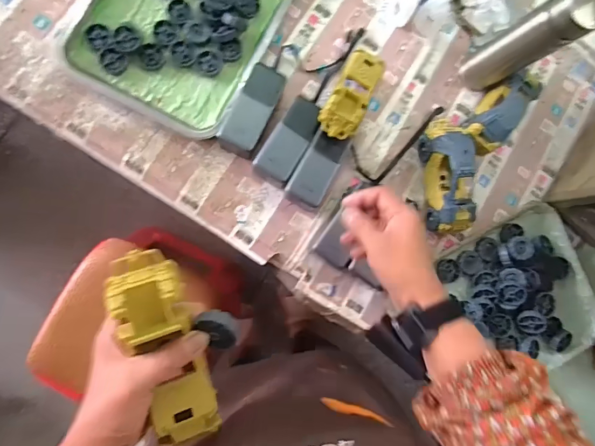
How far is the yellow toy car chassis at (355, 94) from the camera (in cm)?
58.2
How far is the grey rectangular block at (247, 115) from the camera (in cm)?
58.0
